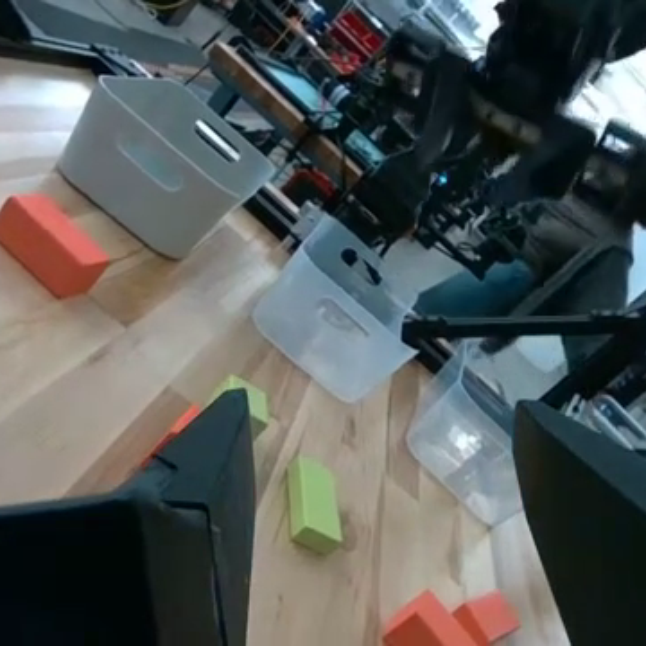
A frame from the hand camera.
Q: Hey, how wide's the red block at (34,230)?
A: 4.0cm
